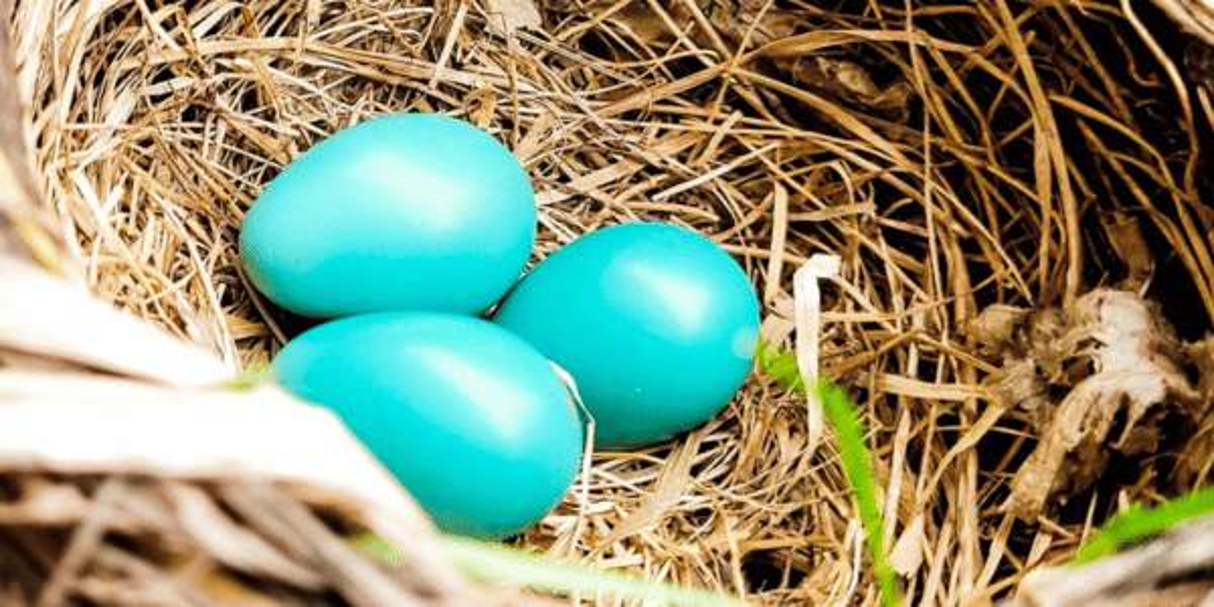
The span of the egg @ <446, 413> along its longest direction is 1 inch.
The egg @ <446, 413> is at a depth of 9 inches.
